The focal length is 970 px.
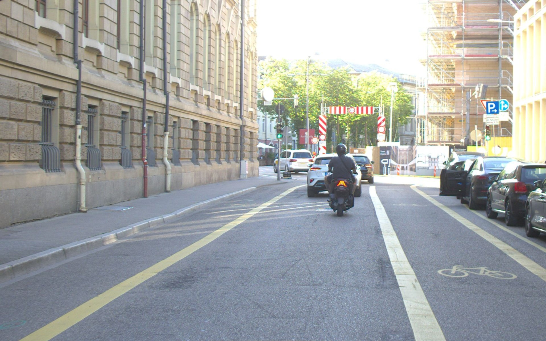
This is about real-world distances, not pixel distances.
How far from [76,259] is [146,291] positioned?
3.58m

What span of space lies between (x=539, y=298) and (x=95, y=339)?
510 cm

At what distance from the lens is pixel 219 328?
8.35m

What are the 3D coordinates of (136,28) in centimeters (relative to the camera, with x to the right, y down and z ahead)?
(-397, -407, 2870)

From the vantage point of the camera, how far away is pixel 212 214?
23809mm

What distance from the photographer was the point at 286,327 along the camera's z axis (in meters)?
8.36

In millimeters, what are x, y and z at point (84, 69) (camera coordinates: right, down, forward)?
(-4257, -2221, 22224)

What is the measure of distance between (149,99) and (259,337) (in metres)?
22.2

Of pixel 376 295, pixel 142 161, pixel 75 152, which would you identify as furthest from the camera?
pixel 142 161

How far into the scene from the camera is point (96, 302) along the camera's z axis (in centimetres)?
988

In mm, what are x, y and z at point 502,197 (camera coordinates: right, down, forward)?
(5422, 699, 22842)

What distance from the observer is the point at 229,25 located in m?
46.9

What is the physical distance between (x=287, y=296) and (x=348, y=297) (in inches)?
25.6

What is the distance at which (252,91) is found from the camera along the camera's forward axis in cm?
5481

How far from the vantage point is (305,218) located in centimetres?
2196

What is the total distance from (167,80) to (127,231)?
14.8 m

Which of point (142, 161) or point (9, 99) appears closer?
point (9, 99)

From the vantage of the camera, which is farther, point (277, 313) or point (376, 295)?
point (376, 295)

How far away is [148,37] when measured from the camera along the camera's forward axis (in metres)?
29.6

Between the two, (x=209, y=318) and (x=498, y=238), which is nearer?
(x=209, y=318)

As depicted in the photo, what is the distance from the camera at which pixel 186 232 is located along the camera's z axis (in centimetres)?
1872

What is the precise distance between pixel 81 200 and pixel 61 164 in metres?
1.35

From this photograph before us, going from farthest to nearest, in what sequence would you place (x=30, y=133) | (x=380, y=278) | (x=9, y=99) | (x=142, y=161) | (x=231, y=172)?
(x=231, y=172)
(x=142, y=161)
(x=30, y=133)
(x=9, y=99)
(x=380, y=278)
